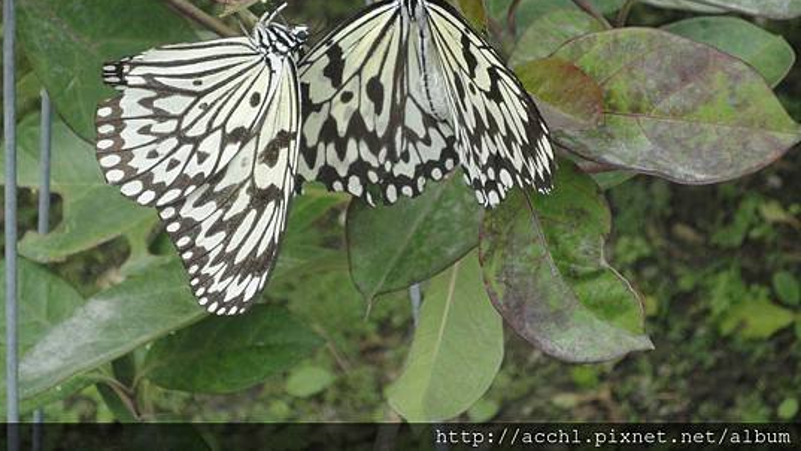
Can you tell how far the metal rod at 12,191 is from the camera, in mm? 479 mm
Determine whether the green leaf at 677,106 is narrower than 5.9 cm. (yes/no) Yes
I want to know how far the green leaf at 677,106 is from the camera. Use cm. 44.0 cm
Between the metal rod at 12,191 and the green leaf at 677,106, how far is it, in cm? 16.9 cm
